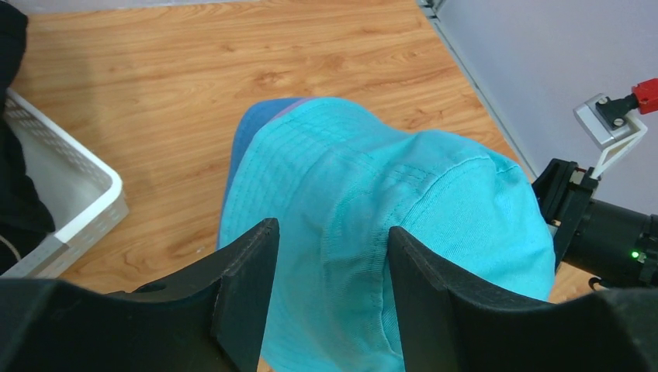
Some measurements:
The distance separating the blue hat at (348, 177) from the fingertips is 4.7 cm.
